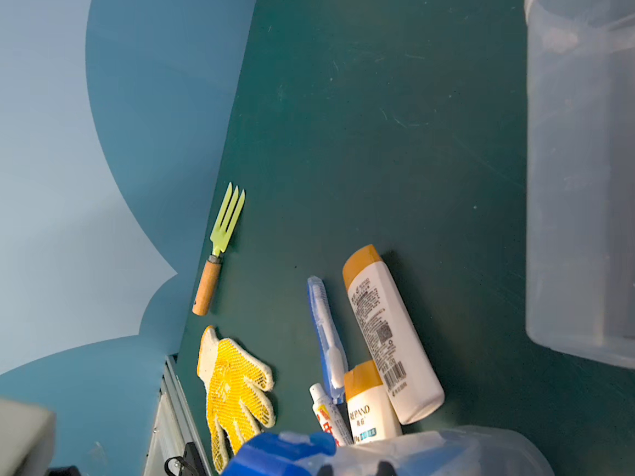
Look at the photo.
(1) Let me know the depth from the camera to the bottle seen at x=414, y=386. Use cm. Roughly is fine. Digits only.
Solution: 23
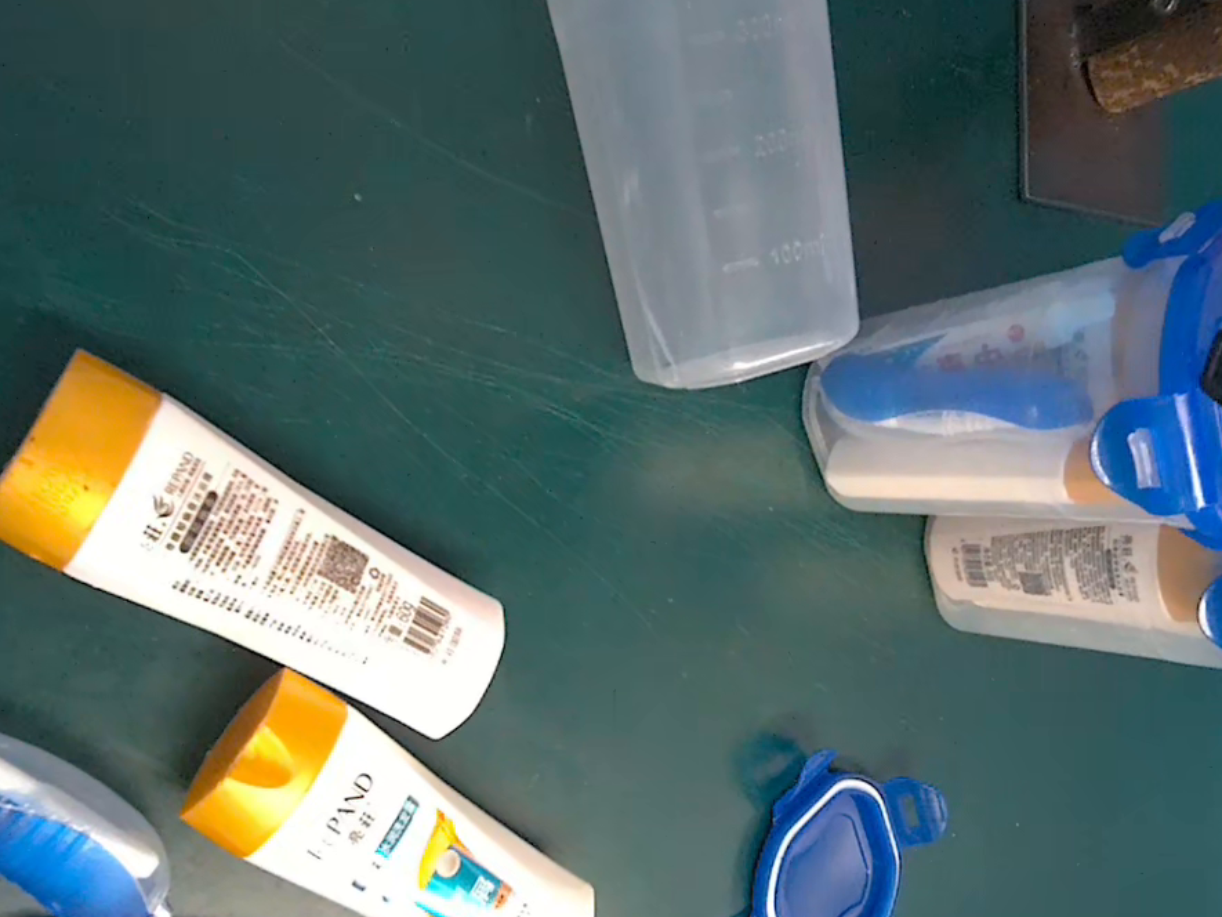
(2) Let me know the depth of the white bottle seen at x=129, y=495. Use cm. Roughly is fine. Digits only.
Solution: 20
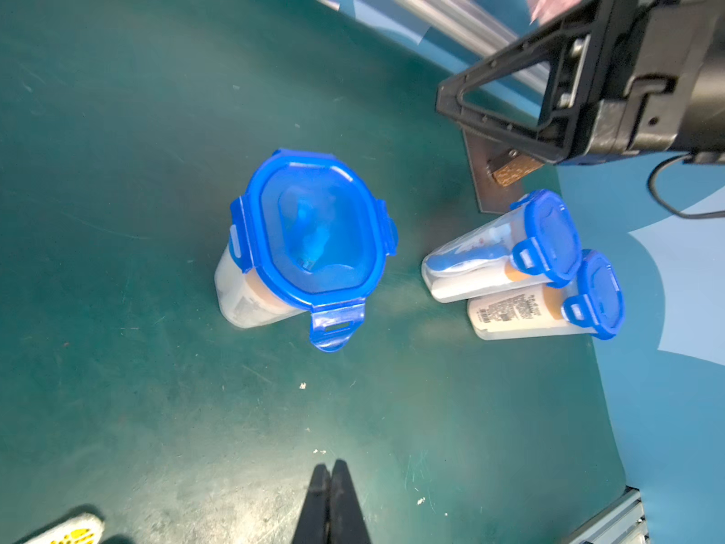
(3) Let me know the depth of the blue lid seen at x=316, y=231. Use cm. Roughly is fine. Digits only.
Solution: 16
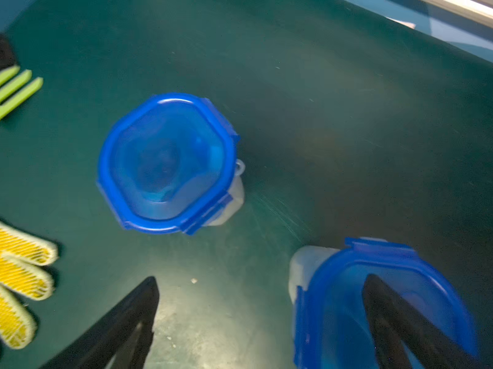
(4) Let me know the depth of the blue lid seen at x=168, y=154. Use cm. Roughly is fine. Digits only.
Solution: 14
